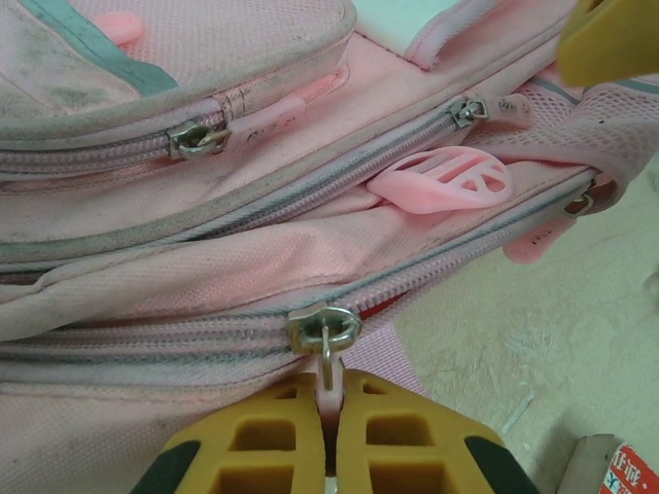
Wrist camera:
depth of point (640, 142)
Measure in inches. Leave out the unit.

5.0

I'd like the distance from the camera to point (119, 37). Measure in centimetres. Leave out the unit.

12.2

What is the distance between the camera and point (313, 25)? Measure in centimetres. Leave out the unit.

13.1

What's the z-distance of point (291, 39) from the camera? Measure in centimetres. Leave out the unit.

12.6

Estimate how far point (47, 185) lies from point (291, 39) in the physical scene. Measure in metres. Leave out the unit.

0.082

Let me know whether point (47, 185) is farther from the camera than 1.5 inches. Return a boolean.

true

